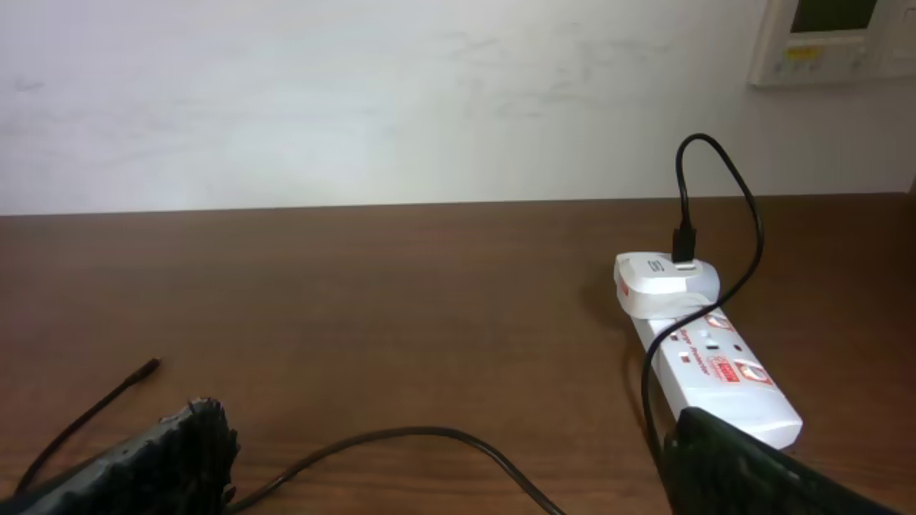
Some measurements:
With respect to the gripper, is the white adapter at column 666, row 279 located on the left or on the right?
For the white adapter at column 666, row 279, it's right.

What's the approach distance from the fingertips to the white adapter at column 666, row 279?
23.3 centimeters along the approach axis.

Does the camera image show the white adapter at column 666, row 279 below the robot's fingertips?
No.

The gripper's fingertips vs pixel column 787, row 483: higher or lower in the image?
The gripper's fingertips are higher in the image.

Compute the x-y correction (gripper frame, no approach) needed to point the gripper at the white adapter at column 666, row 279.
Move 15.5 centimeters to the right and 8.7 centimeters down.

